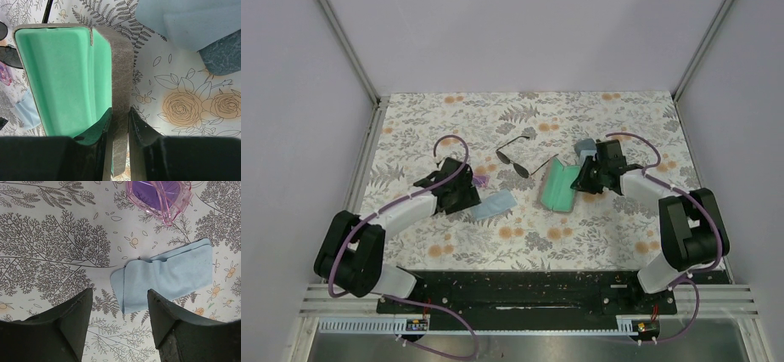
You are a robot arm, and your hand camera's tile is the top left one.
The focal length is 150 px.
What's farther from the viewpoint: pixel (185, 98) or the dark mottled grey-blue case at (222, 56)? Pixel (185, 98).
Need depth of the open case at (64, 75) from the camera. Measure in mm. 153 millimetres.
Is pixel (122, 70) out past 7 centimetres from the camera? Yep.
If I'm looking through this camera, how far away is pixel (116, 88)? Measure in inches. 4 inches.
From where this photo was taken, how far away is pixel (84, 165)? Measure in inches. 2 inches.
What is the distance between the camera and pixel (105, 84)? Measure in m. 0.15 metres.
